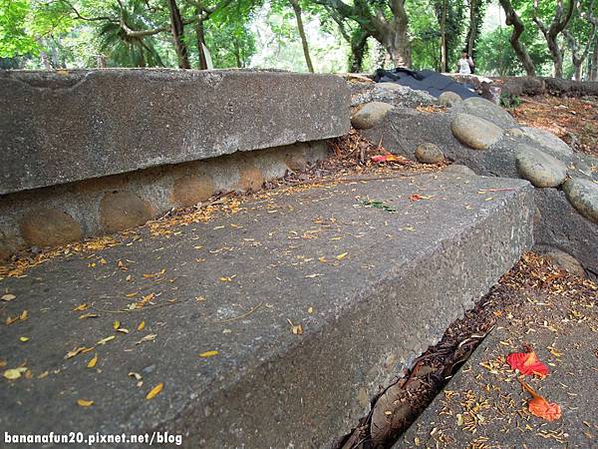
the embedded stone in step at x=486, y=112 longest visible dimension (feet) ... 0.9
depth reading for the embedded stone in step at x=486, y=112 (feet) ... 8.9
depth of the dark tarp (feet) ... 13.2
